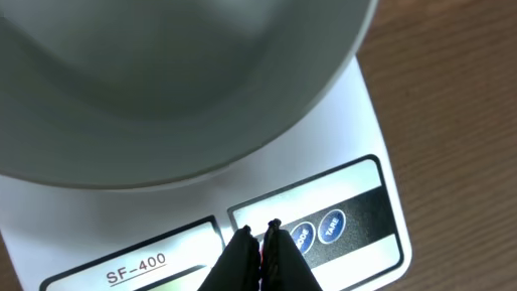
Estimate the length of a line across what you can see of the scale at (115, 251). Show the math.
Real size ≈ 15.2 cm
Edges: (19, 278), (392, 169)
Size in the image = √((392 − 19)² + (278 − 169)²) = 389 px
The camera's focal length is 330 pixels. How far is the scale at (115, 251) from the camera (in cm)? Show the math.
Depth = focal length × real size / size in the image = 330 × 15.2 / 389 = 12.9 cm
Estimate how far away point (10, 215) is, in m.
0.117
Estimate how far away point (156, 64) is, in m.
0.121
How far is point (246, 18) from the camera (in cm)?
12.0
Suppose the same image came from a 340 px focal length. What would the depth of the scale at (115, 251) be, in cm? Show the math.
Depth = focal length × real size / size in the image = 340 × 15.2 / 389 = 13.3 cm
